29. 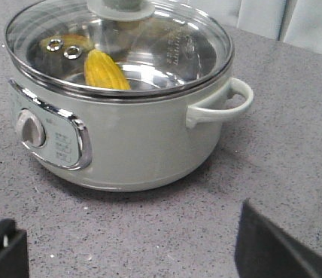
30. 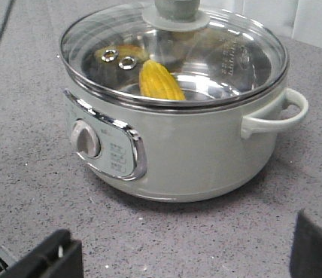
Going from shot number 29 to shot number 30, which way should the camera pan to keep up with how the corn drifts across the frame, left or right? right
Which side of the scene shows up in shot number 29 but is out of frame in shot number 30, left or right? right
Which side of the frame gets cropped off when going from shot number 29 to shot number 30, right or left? right
